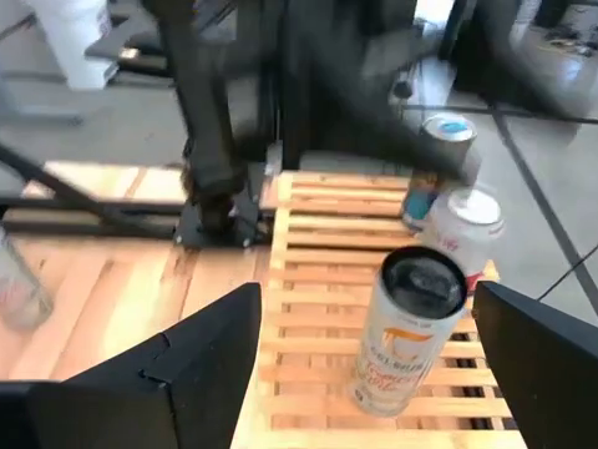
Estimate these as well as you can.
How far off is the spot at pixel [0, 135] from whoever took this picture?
approx. 222.6 cm
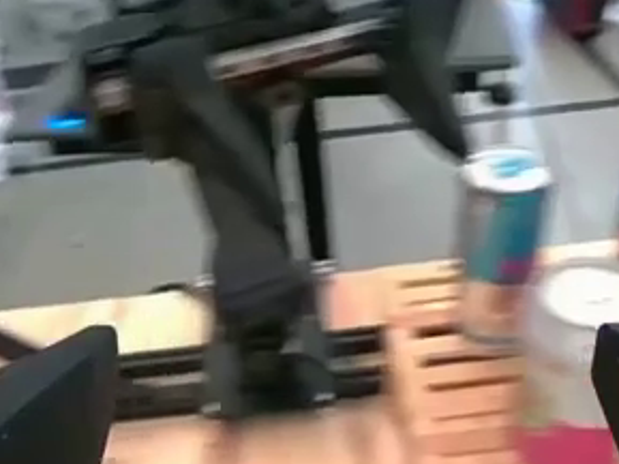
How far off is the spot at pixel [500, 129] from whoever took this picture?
approx. 270.1 cm
